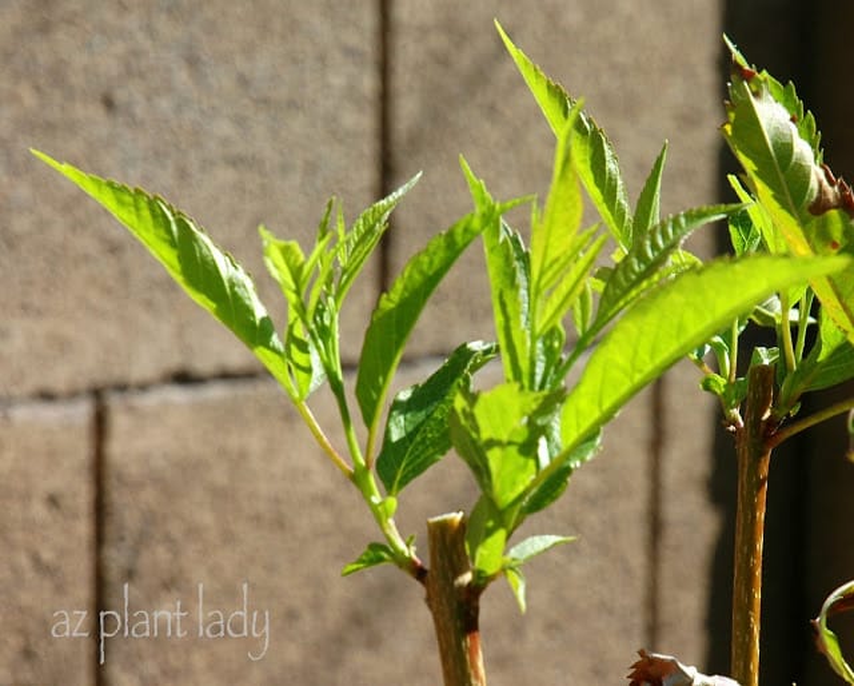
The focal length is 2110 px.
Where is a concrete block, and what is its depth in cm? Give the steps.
Pixel: (304, 531)
Endpoints: (108, 519), (641, 595)
Apparent span = √((641 - 108)² + (595 - 519)²) = 538 px
True span ≈ 45.8 cm
Depth = focal length × true span / apparent span = 2110 × 45.8 / 538 = 179.6 cm
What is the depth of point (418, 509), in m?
1.903
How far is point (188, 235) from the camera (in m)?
0.583
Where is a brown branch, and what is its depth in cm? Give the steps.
Pixel: (454, 602)
Endpoints: (443, 515), (465, 685)
Apparent span = √((465 - 443)² + (685 - 515)²) = 171 px
True span ≈ 4.5 cm
Depth = focal length × true span / apparent span = 2110 × 4.5 / 171 = 55.5 cm
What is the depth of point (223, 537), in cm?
172.9
